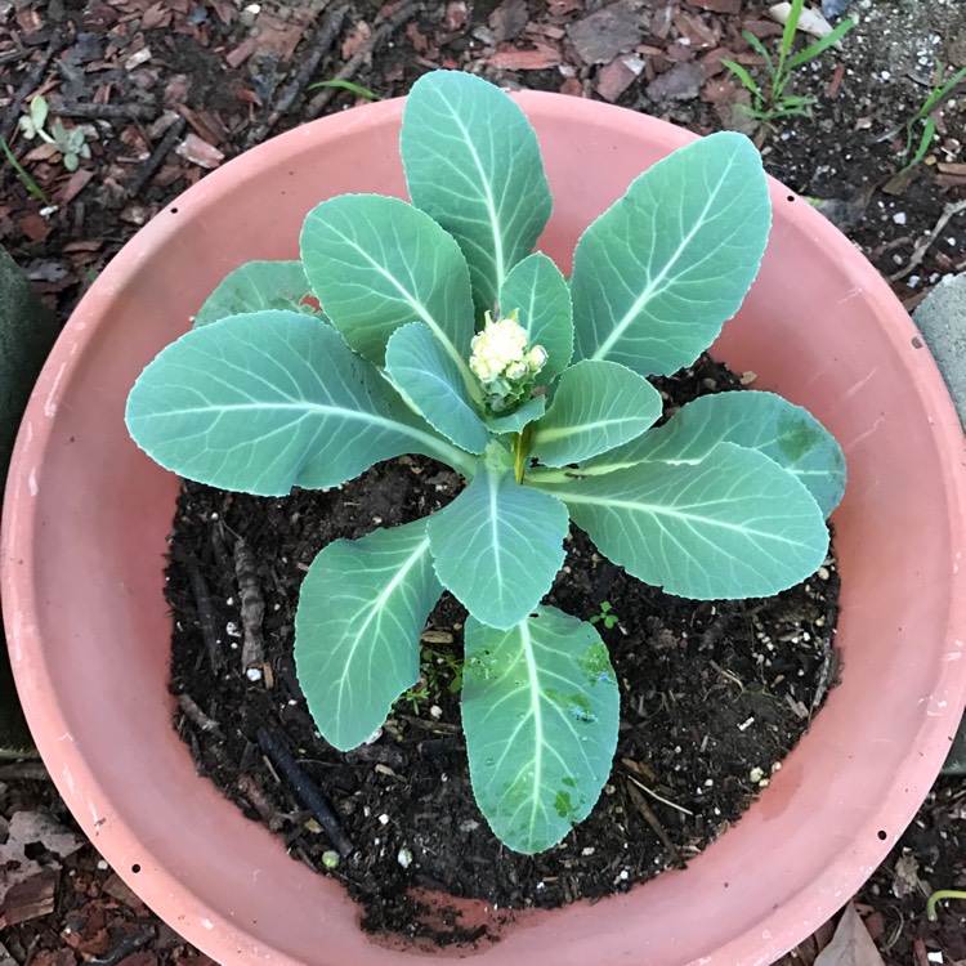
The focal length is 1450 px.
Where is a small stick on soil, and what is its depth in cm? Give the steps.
Pixel: (250, 607)
Edges: (240, 537), (256, 679)
Apparent size = √((256 − 240)² + (679 − 537)²) = 143 px
Actual size ≈ 7.5 cm
Distance = focal length × actual size ÷ apparent size = 1450 × 7.5 ÷ 143 = 76.0 cm
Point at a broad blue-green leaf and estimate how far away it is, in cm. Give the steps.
Pixel: (273, 407)
Edges: (132, 392), (464, 454)
Apparent size = √((464 − 132)² + (454 − 392)²) = 338 px
Actual size ≈ 14.7 cm
Distance = focal length × actual size ÷ apparent size = 1450 × 14.7 ÷ 338 = 63.1 cm
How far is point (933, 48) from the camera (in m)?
0.962
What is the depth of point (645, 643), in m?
0.756
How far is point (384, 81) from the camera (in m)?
0.941
